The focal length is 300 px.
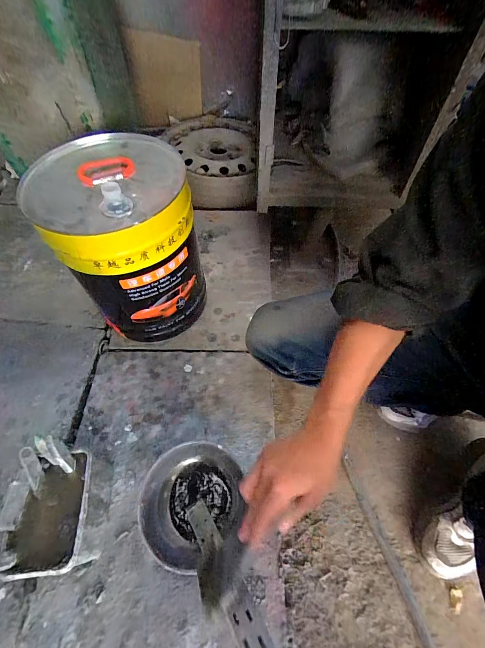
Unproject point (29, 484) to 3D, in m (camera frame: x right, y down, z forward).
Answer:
(-0.316, 0.238, 0.439)

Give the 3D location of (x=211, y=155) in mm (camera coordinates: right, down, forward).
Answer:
(-100, -535, 942)

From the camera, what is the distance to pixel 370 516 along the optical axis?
22.66 inches

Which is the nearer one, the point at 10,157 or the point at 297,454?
the point at 297,454

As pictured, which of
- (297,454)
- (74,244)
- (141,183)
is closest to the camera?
(297,454)

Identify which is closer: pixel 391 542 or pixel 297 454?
pixel 297 454

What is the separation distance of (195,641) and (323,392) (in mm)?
406

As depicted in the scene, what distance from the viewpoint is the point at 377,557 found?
0.538 meters

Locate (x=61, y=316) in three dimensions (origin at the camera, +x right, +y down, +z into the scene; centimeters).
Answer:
(-45.3, -1.9, 74.2)

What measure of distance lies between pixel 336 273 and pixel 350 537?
2.089 feet

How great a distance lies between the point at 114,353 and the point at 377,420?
2.010 feet

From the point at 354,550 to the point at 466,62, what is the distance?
878 millimetres

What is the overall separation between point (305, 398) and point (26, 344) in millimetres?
675

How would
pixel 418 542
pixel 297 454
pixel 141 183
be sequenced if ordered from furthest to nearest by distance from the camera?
pixel 418 542 > pixel 141 183 > pixel 297 454

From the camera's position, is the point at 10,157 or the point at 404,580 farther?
the point at 10,157

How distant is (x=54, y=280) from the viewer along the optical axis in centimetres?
77.9

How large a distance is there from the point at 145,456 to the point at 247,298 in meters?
0.429

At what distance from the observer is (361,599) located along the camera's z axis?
1.652 feet

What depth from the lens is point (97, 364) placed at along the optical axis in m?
0.675

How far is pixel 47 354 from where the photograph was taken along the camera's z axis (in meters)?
0.694

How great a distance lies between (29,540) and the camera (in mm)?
410

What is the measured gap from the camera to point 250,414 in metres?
0.603

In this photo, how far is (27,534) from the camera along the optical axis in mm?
413
